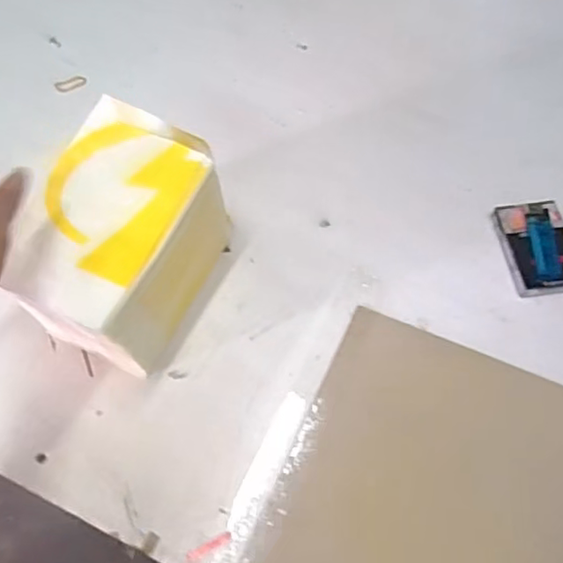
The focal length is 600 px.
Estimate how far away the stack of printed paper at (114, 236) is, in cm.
55.3
